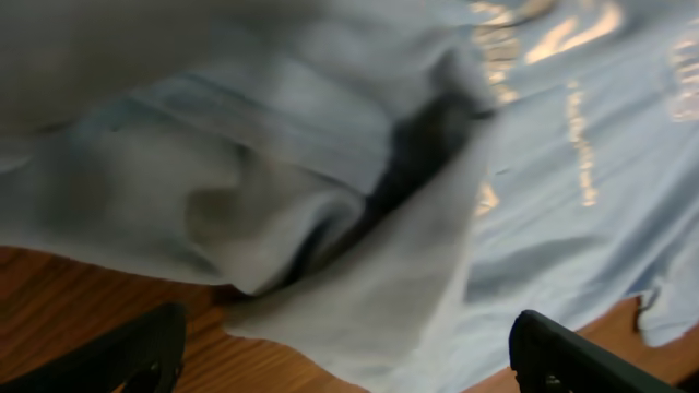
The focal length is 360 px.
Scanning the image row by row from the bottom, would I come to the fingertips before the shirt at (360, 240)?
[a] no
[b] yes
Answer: [b]
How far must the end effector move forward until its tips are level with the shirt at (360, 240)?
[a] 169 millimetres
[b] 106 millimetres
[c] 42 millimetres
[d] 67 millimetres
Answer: [d]
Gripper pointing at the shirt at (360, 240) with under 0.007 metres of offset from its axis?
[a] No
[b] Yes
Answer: [a]
